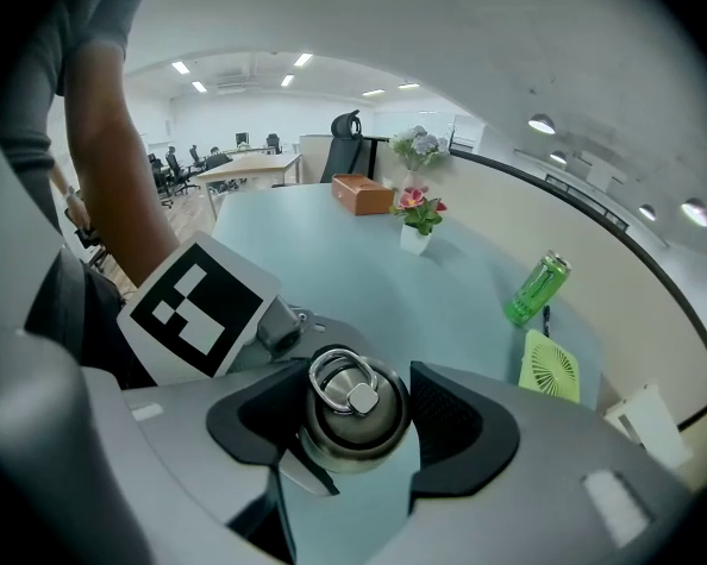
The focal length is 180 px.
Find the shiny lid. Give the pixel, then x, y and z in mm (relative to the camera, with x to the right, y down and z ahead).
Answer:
(356, 410), at (1, 63, 78)

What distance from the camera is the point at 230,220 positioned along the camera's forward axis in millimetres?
465

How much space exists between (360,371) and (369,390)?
0.013 metres

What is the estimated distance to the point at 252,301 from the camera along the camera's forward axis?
0.093 meters

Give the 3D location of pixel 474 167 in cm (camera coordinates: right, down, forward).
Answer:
(42.3, -40.4, 48.5)

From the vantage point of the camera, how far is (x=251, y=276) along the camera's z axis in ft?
0.314

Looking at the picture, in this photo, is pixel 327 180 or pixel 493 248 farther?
pixel 327 180

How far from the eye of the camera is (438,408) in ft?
0.201

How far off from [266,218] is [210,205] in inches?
54.85

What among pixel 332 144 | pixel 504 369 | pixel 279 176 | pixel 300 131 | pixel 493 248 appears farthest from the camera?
pixel 300 131

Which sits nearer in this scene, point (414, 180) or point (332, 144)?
point (414, 180)

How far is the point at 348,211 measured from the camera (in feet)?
1.861

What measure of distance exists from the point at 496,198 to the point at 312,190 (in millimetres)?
712

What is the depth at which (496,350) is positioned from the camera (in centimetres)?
23.4

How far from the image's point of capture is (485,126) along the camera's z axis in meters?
2.757

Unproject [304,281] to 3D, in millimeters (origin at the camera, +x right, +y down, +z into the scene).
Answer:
(-88, -2, 315)

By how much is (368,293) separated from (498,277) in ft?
1.142

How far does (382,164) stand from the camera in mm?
860
